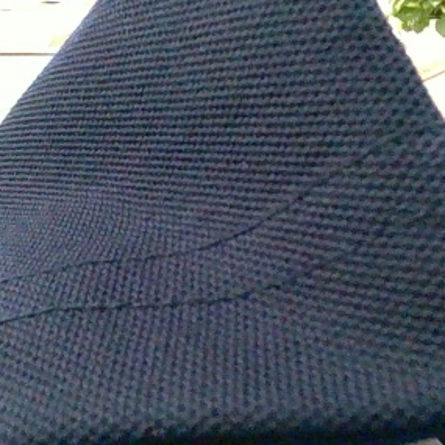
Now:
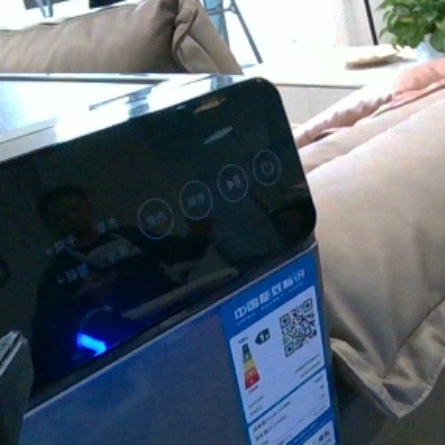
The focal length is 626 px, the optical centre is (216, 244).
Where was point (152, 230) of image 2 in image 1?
moved
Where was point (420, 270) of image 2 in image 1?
hidden
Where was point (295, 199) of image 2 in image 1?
moved
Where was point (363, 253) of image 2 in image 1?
hidden
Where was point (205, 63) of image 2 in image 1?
hidden
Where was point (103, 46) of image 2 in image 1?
hidden
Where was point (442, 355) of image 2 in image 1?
out of view
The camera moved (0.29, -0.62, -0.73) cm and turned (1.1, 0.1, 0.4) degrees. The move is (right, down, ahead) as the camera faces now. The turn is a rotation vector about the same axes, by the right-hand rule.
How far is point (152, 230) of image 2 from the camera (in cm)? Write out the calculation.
Match in image 1: it moved, so can't triangulate
Depth ≈ 26.8 cm
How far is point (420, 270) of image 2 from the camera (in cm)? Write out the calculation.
Match in image 1: hidden, so can't triangulate
Depth ≈ 45.2 cm
